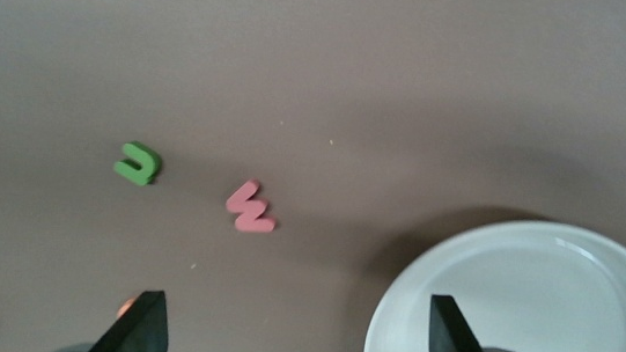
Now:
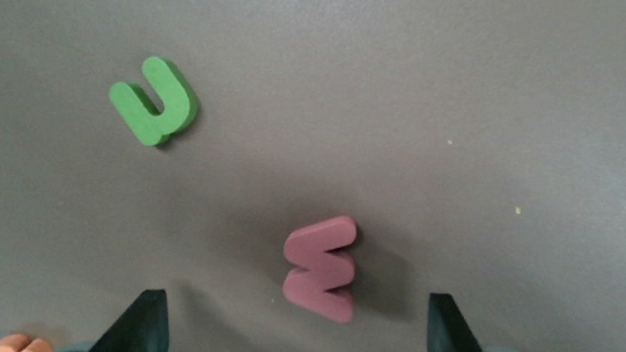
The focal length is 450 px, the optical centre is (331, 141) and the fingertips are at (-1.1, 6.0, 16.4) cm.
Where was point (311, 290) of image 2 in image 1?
[248, 222]
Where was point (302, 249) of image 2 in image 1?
[235, 203]
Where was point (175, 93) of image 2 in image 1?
[144, 156]
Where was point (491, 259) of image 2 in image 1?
[331, 171]
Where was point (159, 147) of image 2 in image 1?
[148, 183]
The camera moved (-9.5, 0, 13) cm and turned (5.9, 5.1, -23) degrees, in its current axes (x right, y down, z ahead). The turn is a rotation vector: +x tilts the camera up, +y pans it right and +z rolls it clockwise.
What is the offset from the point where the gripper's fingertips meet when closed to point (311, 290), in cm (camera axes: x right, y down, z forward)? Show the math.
Match in image 1: (248, 222)
Lens distortion: small
Corrected for the turn = (248, 222) rotated by (-5.9, -5.1, 23) degrees = (169, 223)
Shift in x = 169 - 311 = -142 px
Pixels from centre = 169 - 331 = -162 px
Depth = (focal length * move right - pixels from centre * move ahead) / shift = (450 * (-9.5) - (-162) * 13) / (-142) = (-4275 - (-2106)) / (-142) = -2169 / (-142) = 15.3 cm
Right of the camera = (x - centre x) * depth / focal length = (311 - 331) * 15.3 / 450 = -0.7 cm
Down from the camera = (y - centre y) * depth / focal length = (290 - 141) * 15.3 / 450 = 5.1 cm
From the fingertips = (right, down, depth) - fingertips = (-0.7, 5.1, 15.3) - (-1.1, 6.0, 16.4) = (0.4, -0.9, -1.1) cm
Between the fingers? maybe
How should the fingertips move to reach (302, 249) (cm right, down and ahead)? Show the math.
Match in image 1: (235, 203)
Lens distortion: small
Corrected for the turn = (235, 203) rotated by (-5.9, -5.1, 23) degrees = (165, 199)
Shift in x = 165 - 302 = -137 px
Pixels from centre = 165 - 331 = -166 px
Depth = (focal length * move right - pixels from centre * move ahead) / shift = (450 * (-9.5) - (-166) * 13) / (-137) = (-4275 - (-2158)) / (-137) = -2117 / (-137) = 15.5 cm
Right of the camera = (x - centre x) * depth / focal length = (302 - 331) * 15.5 / 450 = -1.0 cm
Down from the camera = (y - centre y) * depth / focal length = (249 - 141) * 15.5 / 450 = 3.7 cm
From the fingertips = (right, down, depth) - fingertips = (-1.0, 3.7, 15.5) - (-1.1, 6.0, 16.4) = (0.1, -2.3, -0.9) cm
Between the fingers? no
